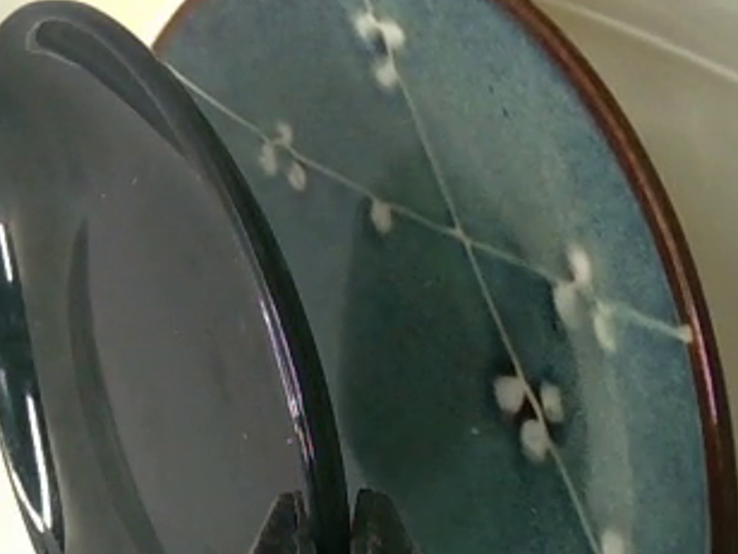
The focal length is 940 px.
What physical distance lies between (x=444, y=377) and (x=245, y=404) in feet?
0.155

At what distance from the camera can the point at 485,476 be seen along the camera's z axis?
0.587 ft

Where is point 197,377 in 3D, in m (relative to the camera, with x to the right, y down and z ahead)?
(-0.031, 0.018, 0.169)

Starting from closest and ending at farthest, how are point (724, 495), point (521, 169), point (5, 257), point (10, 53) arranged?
point (724, 495) < point (521, 169) < point (10, 53) < point (5, 257)

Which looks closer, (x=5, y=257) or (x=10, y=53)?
(x=10, y=53)

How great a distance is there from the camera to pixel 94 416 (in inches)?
8.13

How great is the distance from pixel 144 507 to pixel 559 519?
8.9cm

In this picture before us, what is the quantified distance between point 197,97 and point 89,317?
65 millimetres

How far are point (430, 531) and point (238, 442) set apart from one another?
5.2cm

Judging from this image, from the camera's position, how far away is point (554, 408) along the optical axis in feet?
0.537

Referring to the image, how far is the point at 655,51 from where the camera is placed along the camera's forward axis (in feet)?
0.563

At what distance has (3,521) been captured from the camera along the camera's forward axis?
316mm

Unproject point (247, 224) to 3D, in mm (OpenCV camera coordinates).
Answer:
(-16, -7, 127)

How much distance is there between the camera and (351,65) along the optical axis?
0.193 m

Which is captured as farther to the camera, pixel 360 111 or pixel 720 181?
pixel 360 111

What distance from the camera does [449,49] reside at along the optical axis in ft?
0.546

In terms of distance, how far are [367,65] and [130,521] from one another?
0.356ft

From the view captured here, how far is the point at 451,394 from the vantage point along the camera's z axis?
0.185 metres

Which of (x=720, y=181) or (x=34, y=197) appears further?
(x=34, y=197)

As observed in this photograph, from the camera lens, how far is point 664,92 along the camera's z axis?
176 mm

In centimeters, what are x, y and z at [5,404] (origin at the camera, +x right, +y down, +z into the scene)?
(-8.8, 3.1, 22.5)

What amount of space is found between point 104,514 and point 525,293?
4.35 inches

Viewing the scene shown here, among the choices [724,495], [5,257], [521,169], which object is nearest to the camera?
[724,495]
